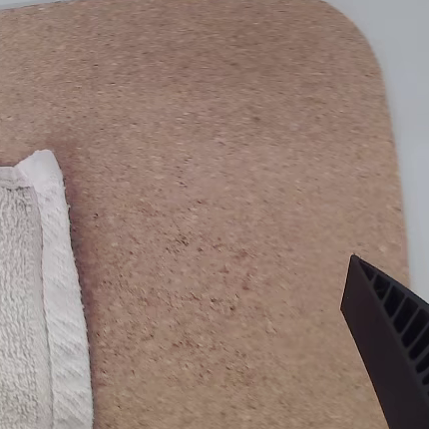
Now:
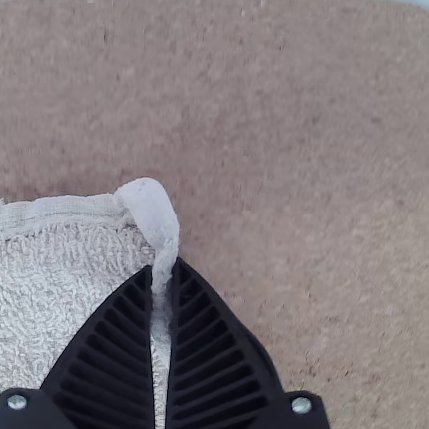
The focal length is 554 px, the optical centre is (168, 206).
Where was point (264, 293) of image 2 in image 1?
[145, 181]
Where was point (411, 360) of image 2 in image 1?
[276, 241]
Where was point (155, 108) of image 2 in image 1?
[77, 65]
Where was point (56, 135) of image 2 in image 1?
[15, 86]
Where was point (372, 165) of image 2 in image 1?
[231, 91]
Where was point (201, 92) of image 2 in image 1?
[107, 53]
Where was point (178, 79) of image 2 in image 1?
[93, 47]
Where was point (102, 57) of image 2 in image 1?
[47, 38]
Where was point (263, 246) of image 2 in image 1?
[145, 148]
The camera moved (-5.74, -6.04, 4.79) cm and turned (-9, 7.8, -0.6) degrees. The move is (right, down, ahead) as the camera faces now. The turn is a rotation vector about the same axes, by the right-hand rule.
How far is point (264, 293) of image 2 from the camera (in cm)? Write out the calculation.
Match in image 1: (145, 181)
Lens distortion: small
With the camera's turn undone = (145, 181) rotated by (9, -7.8, 0.6) degrees = (68, 91)
Shift in y = 91 - 293 = -202 px
Pixels from centre = 91 - 206 = -115 px
Depth = (focal length * move down - pixels from centre * move ahead) / shift = (554 * (-6.04) - (-115) * 4.79) / (-202) = (-3346.16 - (-550.85)) / (-202) = -2795.31 / (-202) = 13.8 cm
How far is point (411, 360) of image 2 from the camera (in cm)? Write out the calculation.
Match in image 1: (276, 241)
Lens distortion: too large to triangulate
Depth by eye ≈ 13.5 cm
